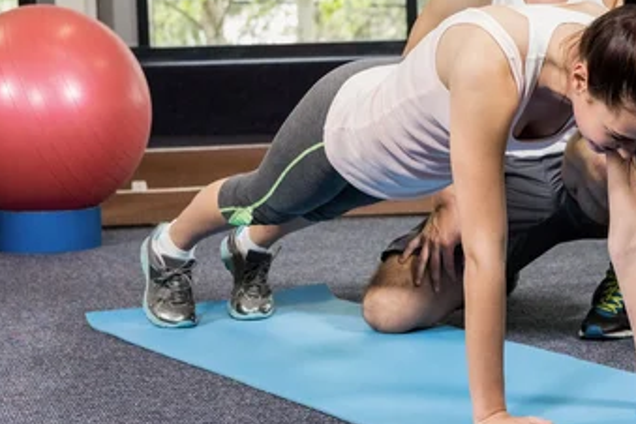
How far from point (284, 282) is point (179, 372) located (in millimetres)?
1067

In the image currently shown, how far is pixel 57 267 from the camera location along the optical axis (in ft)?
13.9

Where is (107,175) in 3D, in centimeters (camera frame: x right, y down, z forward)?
(-63, -11, 445)

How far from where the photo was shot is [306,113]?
9.08ft

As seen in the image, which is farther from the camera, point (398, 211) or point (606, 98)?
point (398, 211)

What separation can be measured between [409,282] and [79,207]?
1.78 m

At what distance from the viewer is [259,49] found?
7.38m

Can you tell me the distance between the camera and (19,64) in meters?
4.31

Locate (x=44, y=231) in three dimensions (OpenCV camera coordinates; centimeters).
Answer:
(-84, 6, 454)

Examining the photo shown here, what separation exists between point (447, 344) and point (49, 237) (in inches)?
76.1

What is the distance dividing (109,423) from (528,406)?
2.30ft

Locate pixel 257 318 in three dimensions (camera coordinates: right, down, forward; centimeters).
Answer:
(-13, 24, 331)

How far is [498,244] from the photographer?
85.8 inches

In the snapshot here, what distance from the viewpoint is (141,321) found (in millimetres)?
3312

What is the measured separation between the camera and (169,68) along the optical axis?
6706 millimetres

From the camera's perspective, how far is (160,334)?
3.17 m

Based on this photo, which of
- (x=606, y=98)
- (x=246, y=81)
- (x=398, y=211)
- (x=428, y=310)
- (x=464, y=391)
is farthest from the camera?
(x=246, y=81)

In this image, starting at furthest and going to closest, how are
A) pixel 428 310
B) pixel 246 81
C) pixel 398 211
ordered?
pixel 246 81 → pixel 398 211 → pixel 428 310

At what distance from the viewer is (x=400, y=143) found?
2.49 m

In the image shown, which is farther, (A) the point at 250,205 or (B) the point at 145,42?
(B) the point at 145,42

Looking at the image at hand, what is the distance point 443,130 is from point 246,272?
1006 millimetres

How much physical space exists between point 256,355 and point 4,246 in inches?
73.9

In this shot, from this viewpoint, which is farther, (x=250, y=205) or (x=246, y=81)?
(x=246, y=81)
